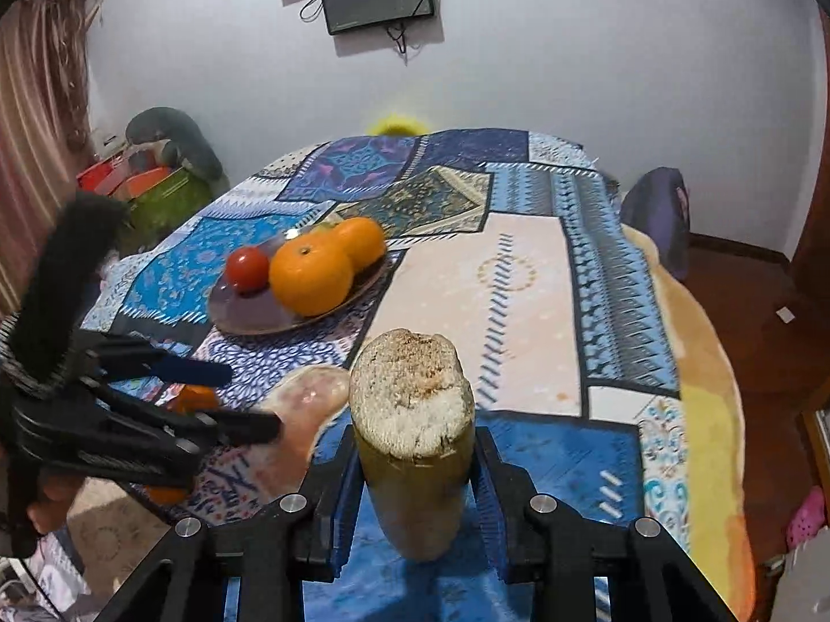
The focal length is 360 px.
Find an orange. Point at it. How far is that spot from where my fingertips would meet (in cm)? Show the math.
Where the fingertips would meet: at (416, 449), depth: about 12.9 cm
Orange: at (310, 275), depth: about 24.2 cm
Forward = object depth - fingertip depth = 24.2 - 12.9 = 11.3 cm
Right of the fingertips: about -7.4 cm
Down from the fingertips: about -9.0 cm
Total distance = sqrt(forward^2 + right^2 + down^2) = sqrt(11.3^2 + (-7.4)^2 + (-9.0)^2) = 16.2 cm
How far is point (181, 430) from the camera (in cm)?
12.4
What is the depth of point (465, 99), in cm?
107.2
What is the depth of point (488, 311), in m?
0.280
